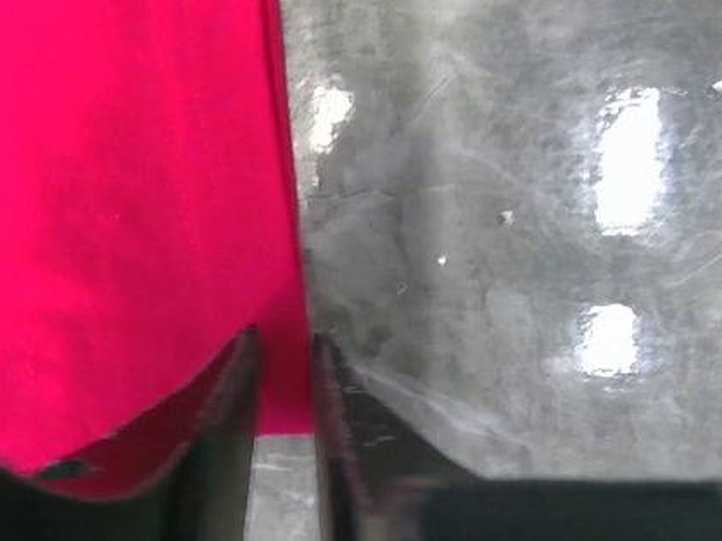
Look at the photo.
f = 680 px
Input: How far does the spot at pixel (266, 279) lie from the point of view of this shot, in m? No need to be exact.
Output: 0.15 m
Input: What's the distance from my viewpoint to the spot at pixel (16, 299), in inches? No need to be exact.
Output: 6 in
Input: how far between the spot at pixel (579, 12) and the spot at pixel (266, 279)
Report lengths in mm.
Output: 82 mm
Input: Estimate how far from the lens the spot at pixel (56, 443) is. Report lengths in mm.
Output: 160 mm
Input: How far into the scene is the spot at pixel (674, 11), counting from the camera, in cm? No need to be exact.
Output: 13 cm
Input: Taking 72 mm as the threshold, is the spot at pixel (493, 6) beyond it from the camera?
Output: Yes
